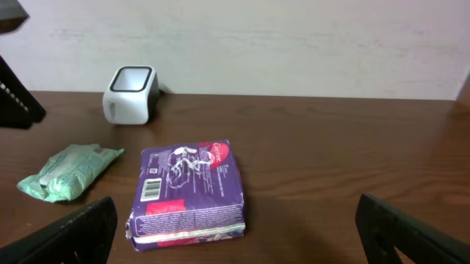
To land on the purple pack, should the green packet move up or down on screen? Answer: down
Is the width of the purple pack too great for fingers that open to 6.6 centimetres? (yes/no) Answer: yes
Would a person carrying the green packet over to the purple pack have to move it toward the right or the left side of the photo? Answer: right
